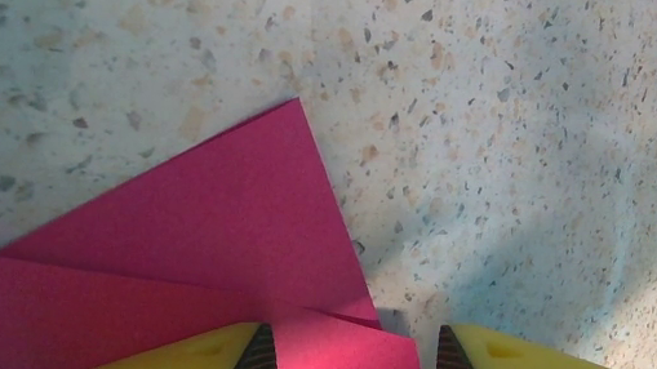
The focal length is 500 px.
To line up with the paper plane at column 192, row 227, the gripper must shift left.
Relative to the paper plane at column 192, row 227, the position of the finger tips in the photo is lower.
